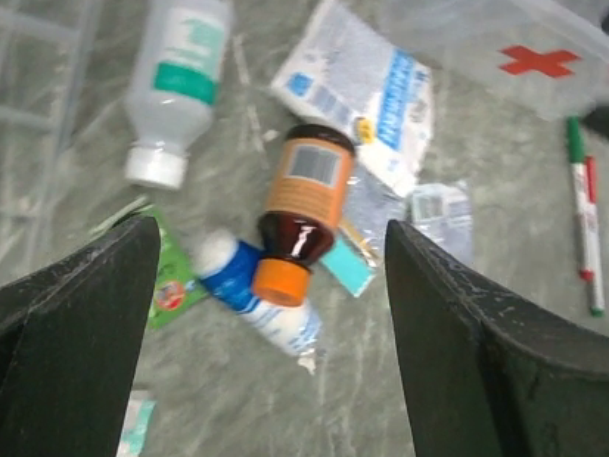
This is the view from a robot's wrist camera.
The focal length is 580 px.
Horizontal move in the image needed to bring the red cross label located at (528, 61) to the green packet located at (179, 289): left.
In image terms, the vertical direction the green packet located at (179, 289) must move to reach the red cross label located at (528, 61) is up.
